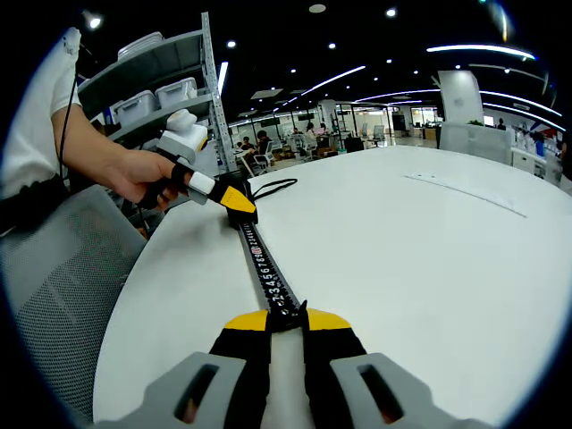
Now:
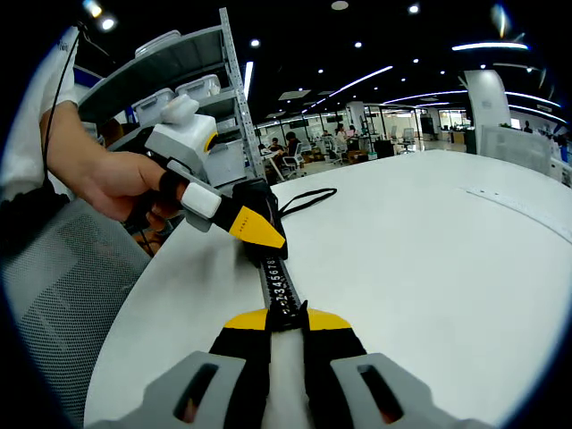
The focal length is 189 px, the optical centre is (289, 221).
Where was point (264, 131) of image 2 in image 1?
[235, 130]
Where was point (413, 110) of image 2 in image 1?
[385, 108]
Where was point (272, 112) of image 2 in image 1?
[244, 110]
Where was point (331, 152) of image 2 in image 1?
[301, 149]
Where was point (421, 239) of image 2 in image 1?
[352, 208]
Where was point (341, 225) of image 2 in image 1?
[297, 203]
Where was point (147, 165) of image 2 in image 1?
[162, 160]
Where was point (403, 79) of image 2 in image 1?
[375, 79]
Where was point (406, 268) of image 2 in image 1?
[336, 223]
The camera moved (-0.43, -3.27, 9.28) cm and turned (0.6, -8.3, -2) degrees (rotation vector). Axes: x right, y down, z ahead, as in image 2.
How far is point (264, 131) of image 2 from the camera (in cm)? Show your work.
Same point in image 1: (235, 130)
Lens distortion: too large to triangulate
Estimated depth ≈ 534.1 cm
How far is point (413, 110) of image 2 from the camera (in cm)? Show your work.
Same point in image 1: (385, 108)
Lens distortion: too large to triangulate
Estimated depth ≈ 465.6 cm
